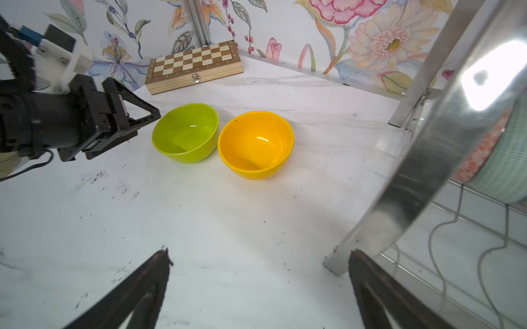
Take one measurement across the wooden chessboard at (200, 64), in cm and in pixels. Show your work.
Actual size ≈ 23.8 cm
Edge pixels: (146, 78), (239, 55)
Apparent size = √((239 − 146)² + (78 − 55)²) = 96 px
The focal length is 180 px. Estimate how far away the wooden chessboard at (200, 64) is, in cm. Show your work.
Depth = focal length × actual size / apparent size = 180 × 23.8 / 96 = 44.6 cm
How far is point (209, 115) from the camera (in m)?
0.339
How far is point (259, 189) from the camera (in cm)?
28.6
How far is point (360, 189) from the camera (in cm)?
26.8
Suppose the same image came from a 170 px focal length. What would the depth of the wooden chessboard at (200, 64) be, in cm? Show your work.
Depth = focal length × actual size / apparent size = 170 × 23.8 / 96 = 42.1 cm
